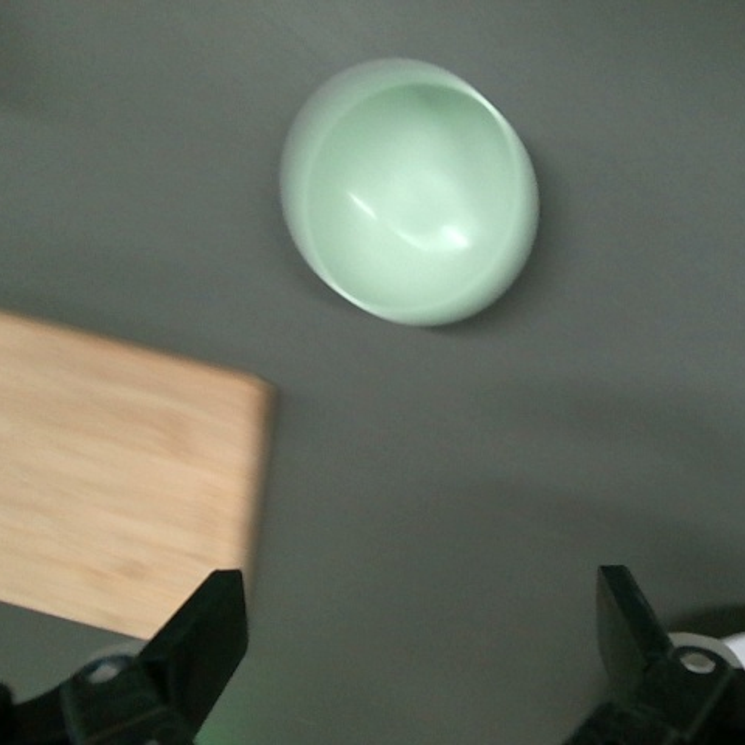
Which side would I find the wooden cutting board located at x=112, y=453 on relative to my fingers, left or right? Looks like left.
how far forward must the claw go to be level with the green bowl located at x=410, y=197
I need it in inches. 8.9 inches in the pointing direction.
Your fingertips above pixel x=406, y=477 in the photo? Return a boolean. False.
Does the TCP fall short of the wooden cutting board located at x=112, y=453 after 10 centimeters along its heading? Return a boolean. true
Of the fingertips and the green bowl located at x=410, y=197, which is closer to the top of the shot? The green bowl located at x=410, y=197 is nearer the top of the shot than the fingertips.
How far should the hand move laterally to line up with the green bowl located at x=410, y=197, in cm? It comes to 2.2 centimeters to the left.
